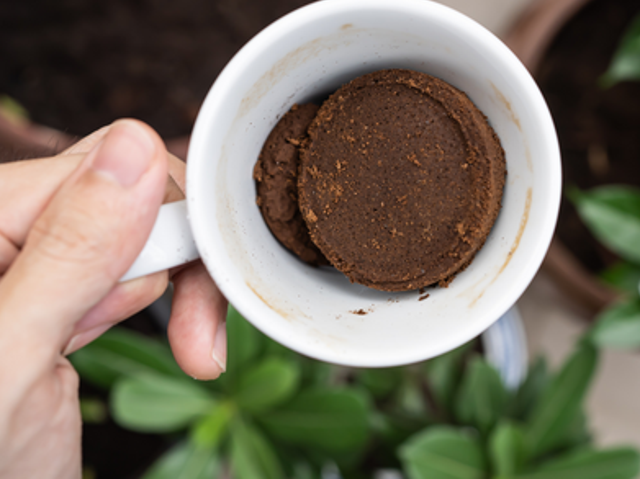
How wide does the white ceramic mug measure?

3.4 inches.

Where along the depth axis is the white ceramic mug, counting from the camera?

8.0 inches.

